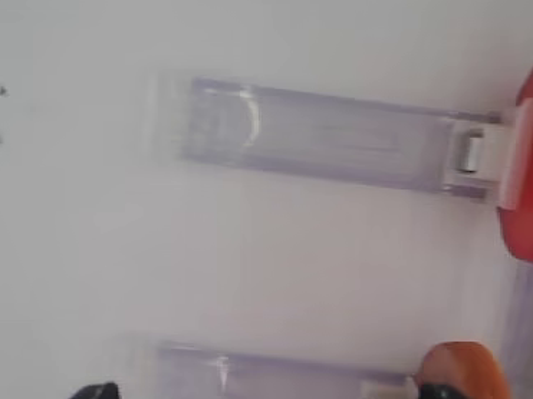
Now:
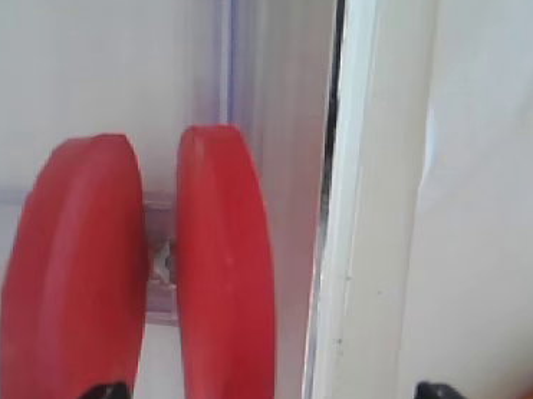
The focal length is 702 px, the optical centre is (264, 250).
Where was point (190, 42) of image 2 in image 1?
out of view
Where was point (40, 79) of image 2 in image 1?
[460, 35]
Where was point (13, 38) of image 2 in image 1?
[448, 8]
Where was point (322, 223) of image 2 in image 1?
out of view
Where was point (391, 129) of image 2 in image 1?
out of view
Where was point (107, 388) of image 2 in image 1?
on the gripper
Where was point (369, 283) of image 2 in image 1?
out of view
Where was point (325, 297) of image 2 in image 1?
out of view
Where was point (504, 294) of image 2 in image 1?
out of view
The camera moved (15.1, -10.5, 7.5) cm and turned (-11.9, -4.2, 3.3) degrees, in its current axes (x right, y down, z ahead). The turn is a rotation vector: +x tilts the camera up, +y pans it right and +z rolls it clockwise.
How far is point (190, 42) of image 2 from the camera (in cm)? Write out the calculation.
Match in image 1: out of view, so can't triangulate
Depth by eye ≈ 17.8 cm
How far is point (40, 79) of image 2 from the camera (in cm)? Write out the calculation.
Match in image 1: (460, 35)
Lens distortion: small
With the camera's turn undone = (460, 35) rotated by (11.9, 4.2, -3.3) degrees = (520, -160)
Shift in x = 520 − 40 = 480 px
Pixels from centre = 520 − 264 = 256 px
Depth = (focal length × move right − pixels from centre × move ahead) / shift = (702 × 15.1 − 256 × 7.5) / 480 = (10600.2 − 1920) / 480 = 8680.2 / 480 = 18.1 cm
